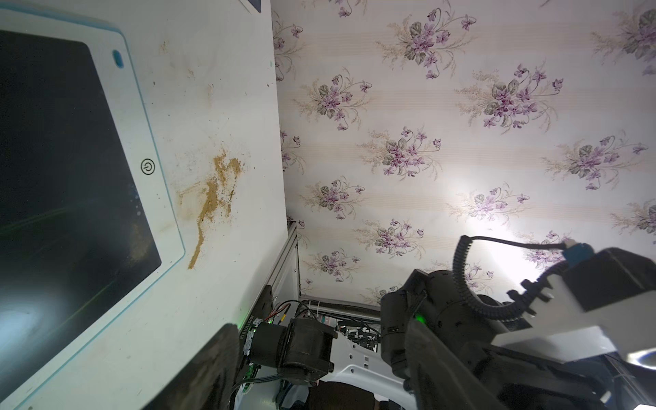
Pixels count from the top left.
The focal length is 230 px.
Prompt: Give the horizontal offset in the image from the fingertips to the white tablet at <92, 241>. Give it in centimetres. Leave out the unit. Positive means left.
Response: 16.5

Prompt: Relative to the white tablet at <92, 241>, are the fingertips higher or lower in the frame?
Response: lower

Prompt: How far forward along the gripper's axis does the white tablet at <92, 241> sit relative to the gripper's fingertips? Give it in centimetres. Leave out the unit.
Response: 7.2

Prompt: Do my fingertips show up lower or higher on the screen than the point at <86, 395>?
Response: higher

